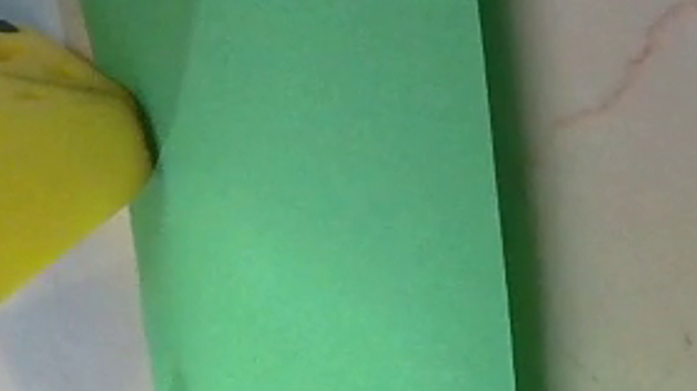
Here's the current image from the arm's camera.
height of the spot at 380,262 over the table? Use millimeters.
It's 0 millimeters up.

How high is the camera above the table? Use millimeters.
It's 62 millimeters up.

